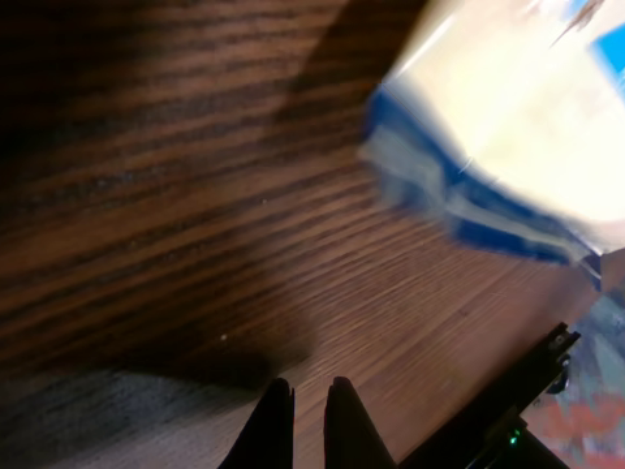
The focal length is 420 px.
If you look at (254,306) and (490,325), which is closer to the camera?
(254,306)

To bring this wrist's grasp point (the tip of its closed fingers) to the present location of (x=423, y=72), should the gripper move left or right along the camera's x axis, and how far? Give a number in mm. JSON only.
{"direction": "right", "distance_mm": 19}

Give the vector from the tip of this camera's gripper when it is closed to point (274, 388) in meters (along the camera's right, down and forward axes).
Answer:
(-0.003, -0.005, -0.016)

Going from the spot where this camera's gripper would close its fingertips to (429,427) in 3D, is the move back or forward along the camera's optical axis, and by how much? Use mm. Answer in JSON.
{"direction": "forward", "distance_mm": 195}

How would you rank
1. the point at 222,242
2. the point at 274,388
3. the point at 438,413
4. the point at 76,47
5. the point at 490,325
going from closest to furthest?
the point at 76,47
the point at 222,242
the point at 274,388
the point at 490,325
the point at 438,413

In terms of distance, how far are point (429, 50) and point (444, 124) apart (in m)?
0.014

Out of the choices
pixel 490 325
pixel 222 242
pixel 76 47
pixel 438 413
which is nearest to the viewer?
pixel 76 47

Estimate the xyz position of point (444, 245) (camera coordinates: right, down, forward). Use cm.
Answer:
(3.3, 0.3, 10.7)

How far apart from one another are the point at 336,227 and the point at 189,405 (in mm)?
44

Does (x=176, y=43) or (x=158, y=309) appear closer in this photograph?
(x=176, y=43)

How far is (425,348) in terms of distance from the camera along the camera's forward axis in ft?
0.514

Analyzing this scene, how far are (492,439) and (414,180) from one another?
28.7 centimetres

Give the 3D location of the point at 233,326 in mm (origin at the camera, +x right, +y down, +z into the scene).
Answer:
(-14, 16, 72)

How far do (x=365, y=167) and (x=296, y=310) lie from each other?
0.031 m

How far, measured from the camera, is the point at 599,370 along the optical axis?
0.648 metres

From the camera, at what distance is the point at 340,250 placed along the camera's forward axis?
0.078m

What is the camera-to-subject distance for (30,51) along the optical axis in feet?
0.105

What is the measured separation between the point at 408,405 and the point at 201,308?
167 mm

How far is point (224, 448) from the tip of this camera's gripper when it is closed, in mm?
26

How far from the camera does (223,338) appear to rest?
0.238 feet

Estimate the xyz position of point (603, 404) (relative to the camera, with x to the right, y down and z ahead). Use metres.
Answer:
(0.445, 0.260, 0.654)

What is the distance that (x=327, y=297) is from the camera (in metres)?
0.087

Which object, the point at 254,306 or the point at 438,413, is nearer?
the point at 254,306

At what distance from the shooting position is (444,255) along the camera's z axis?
112mm

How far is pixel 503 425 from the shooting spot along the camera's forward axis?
0.301m

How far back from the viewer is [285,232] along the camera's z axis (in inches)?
2.56
